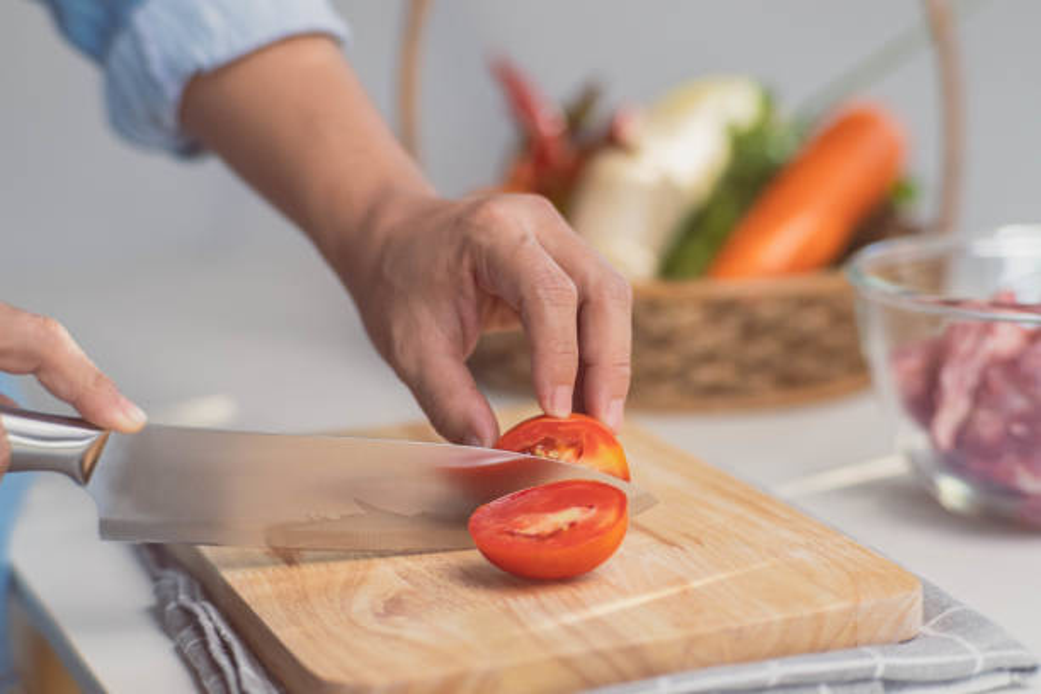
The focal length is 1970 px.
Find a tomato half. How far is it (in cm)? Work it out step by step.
Pixel: (551, 528)
Opposite edges: (473, 540), (628, 517)
Span in pixels = √((628 − 473)² + (540 − 517)²) = 157 px
True span ≈ 5.7 cm
Depth = focal length × true span ÷ span in pixels = 1970 × 5.7 ÷ 157 = 71.5 cm
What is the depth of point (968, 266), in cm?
91.8
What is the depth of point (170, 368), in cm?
115.0
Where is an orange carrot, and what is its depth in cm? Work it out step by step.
Pixel: (817, 198)
Opposite edges: (718, 278), (895, 123)
Span in pixels = √((895 − 718)² + (278 − 123)²) = 235 px
True span ≈ 13.6 cm
Depth = focal length × true span ÷ span in pixels = 1970 × 13.6 ÷ 235 = 114.0 cm
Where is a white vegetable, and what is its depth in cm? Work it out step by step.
Pixel: (662, 170)
Opposite edges: (597, 249), (744, 77)
Span in pixels = √((744 − 597)² + (249 − 77)²) = 226 px
True span ≈ 13.2 cm
Depth = focal length × true span ÷ span in pixels = 1970 × 13.2 ÷ 226 = 115.1 cm
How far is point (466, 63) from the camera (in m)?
1.539
